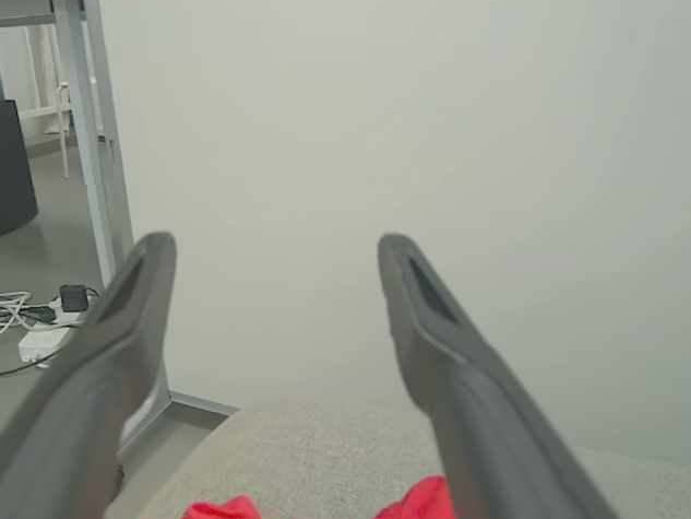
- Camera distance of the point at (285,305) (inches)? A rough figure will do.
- 31 inches
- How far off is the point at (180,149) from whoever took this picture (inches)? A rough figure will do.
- 29 inches
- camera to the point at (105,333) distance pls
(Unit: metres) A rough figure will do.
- 0.08 metres
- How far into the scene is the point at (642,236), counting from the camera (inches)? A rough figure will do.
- 23 inches
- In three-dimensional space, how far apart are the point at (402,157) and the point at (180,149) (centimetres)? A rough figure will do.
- 31 centimetres
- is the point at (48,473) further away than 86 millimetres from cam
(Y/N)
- N
